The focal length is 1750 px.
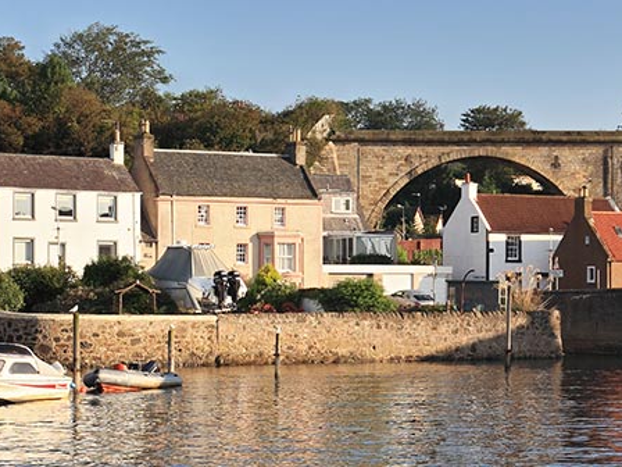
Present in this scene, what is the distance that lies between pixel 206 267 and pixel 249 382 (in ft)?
38.8

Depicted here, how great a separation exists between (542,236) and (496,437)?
41.3 m

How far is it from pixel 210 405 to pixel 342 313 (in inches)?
673

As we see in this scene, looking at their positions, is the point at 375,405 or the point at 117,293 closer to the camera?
the point at 375,405

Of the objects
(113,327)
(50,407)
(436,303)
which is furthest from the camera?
(436,303)

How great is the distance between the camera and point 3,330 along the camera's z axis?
5194 centimetres

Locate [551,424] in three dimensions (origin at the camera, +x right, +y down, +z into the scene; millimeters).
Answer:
(5454, 4323, 39619)

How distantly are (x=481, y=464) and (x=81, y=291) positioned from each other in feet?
91.6

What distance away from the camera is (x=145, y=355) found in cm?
5383

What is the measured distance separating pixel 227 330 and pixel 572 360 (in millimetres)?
14145

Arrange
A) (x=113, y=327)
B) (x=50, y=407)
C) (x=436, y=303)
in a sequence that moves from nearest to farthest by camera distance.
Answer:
1. (x=50, y=407)
2. (x=113, y=327)
3. (x=436, y=303)

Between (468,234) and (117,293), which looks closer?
(117,293)

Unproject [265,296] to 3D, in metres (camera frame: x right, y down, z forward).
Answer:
(-1.58, 2.21, 61.32)

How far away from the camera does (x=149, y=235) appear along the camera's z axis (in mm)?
68513

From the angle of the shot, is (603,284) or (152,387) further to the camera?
(603,284)

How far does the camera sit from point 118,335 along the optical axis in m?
53.6

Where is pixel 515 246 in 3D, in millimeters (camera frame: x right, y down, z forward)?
(9034, 582, 77211)

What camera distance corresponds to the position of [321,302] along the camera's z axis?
2417 inches

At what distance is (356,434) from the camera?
37395 millimetres

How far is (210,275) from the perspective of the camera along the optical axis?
61206mm

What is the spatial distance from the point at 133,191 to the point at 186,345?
13.1 meters

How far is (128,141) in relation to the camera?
7943cm

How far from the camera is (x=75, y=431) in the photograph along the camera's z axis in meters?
37.3
